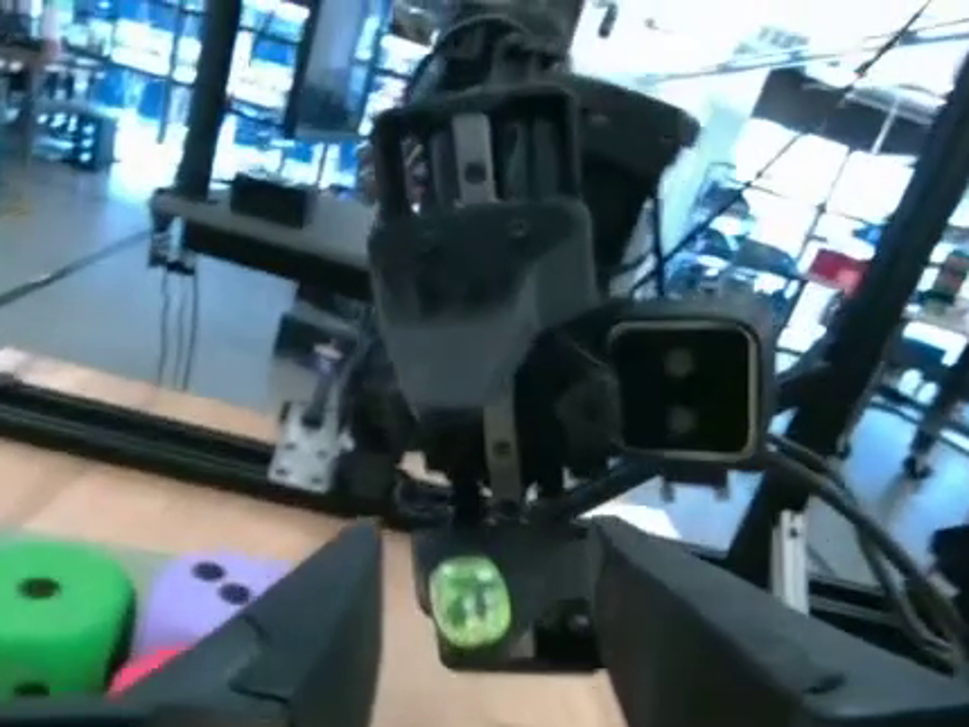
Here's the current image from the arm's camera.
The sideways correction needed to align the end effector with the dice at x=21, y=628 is 7 inches to the left.
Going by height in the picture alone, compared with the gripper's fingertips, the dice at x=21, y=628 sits lower.
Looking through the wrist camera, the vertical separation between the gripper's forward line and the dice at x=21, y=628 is 5 inches down.
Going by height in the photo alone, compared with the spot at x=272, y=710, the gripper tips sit higher.
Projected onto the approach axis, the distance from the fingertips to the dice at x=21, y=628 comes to 6 inches.
